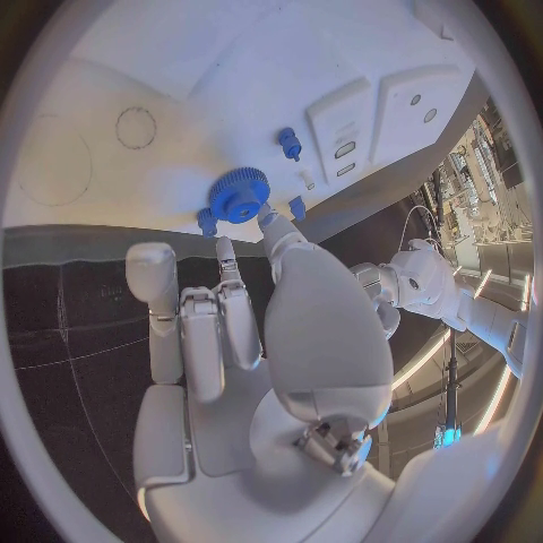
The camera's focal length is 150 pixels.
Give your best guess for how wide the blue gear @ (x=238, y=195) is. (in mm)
55
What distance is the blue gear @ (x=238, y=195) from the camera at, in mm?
124
